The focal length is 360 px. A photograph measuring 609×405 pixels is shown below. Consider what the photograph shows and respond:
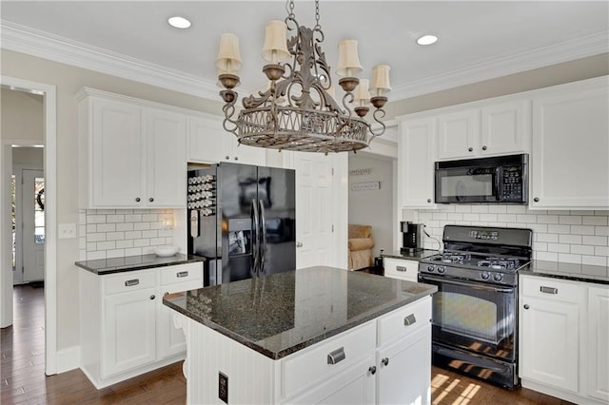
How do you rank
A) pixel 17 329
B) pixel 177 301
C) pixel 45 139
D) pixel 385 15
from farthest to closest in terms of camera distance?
1. pixel 17 329
2. pixel 45 139
3. pixel 385 15
4. pixel 177 301

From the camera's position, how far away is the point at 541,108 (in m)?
2.78

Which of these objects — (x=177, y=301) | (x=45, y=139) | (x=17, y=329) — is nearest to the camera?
(x=177, y=301)

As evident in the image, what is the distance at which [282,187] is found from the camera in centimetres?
371

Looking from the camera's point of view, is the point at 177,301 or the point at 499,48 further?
the point at 499,48

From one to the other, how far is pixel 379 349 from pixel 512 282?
147 cm

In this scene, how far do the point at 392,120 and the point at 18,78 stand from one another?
338cm

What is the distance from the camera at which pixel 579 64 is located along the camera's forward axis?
2.84 metres

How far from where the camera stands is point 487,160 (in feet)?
10.0

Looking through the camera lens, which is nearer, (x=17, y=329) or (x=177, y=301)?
(x=177, y=301)

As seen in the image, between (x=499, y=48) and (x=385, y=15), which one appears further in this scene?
(x=499, y=48)

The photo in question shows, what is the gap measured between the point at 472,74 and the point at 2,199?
16.6 feet

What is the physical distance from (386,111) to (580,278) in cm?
241

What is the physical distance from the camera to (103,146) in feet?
9.52

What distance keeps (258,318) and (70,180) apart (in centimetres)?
235

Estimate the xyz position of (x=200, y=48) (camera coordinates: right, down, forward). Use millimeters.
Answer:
(-862, -1279, 2984)

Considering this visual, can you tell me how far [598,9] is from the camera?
2.36 metres

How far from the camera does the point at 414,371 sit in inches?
81.4

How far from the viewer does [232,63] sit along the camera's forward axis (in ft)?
5.56

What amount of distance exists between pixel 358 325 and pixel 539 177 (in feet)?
6.95

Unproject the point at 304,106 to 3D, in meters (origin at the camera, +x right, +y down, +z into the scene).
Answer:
(0.00, -0.46, 1.74)

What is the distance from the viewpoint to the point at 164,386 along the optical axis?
277 cm

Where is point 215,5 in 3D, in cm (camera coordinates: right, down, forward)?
(-58, -128, 234)
